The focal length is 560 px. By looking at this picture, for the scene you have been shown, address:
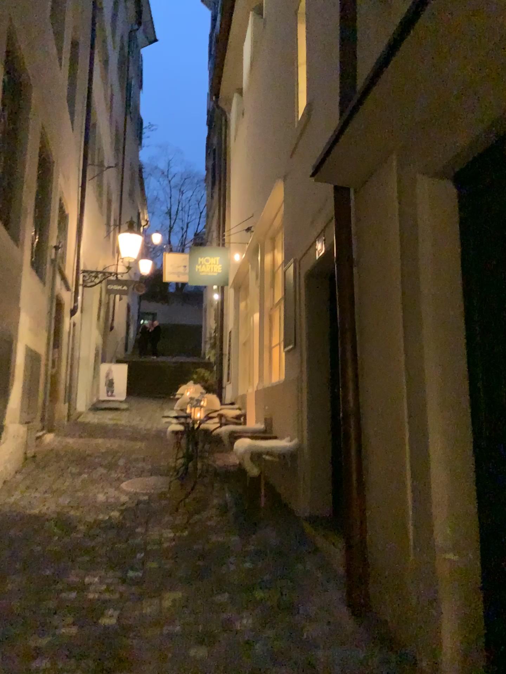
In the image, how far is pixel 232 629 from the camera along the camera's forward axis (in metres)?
2.69

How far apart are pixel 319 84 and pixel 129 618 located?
150 inches

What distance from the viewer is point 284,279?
497 cm

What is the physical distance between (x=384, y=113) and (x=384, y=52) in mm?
305

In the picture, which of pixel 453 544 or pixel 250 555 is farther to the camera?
pixel 250 555

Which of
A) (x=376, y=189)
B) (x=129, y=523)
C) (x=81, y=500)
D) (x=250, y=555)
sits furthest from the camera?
(x=81, y=500)

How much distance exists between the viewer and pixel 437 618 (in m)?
2.12

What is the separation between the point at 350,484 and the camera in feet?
9.39

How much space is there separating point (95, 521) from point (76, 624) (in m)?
1.69

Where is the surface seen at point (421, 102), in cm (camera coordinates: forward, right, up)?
(223, 67, 90)

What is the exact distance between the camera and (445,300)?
2.31m

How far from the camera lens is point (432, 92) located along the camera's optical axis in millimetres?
2141

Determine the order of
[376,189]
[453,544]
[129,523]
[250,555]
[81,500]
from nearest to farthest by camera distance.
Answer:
[453,544]
[376,189]
[250,555]
[129,523]
[81,500]

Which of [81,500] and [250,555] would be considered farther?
[81,500]

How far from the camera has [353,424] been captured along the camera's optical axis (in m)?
2.91

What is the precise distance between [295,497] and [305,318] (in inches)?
56.5

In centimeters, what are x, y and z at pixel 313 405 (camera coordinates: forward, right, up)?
(445, 49, -60)

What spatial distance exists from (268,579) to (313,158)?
2.96 metres

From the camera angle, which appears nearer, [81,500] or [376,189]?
[376,189]

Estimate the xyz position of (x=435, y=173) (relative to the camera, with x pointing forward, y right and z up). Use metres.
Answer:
(2.32, 0.76, 0.64)

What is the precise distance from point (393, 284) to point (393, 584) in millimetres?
1361

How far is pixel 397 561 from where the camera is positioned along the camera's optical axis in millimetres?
2486

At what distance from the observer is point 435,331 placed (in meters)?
2.32
